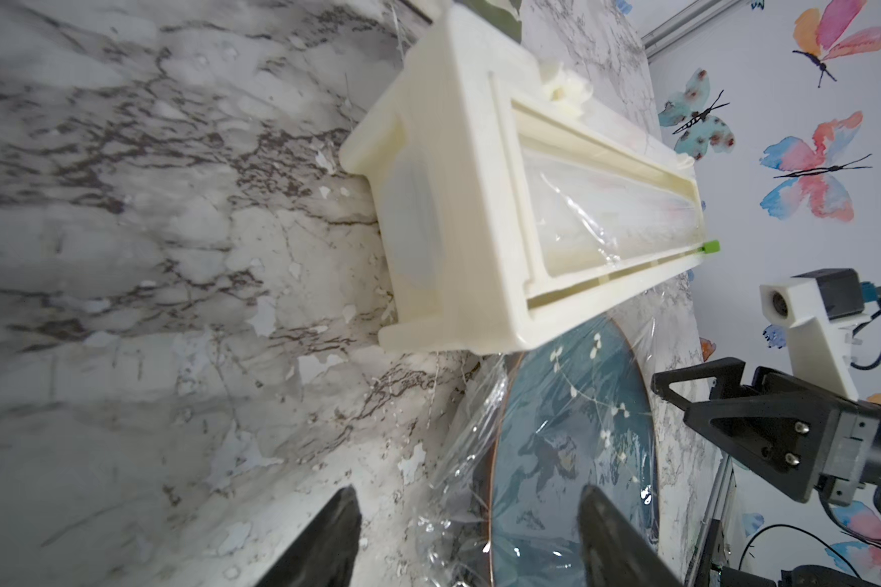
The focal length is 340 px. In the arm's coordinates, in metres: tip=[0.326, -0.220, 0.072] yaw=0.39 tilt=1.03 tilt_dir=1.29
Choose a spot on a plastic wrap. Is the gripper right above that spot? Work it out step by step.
Plastic wrap: at (551, 429)
Spot straight below the gripper: (358, 472)
Gap right in the picture ≈ 0.118 m
Gap up in the picture ≈ 0.012 m
Picture right, in the arm's axes = (cos(yaw), sin(yaw)) = (cos(0.39), sin(0.39)) = (0.925, 0.380)
Picture up, in the arm's axes = (-sin(yaw), cos(yaw)) = (-0.380, 0.925)
Move = gap right × picture right + gap up × picture up = 0.118 × (0.925, 0.380) + 0.012 × (-0.380, 0.925) = (0.105, 0.056) m
Goal = tip + move = (0.326, -0.220) + (0.105, 0.056) = (0.431, -0.164) m
Length of the move = √(0.105² + 0.056²) = 0.119 m
Lined up (within 0.02 m)? 0.119 ≥ 0.02, so no
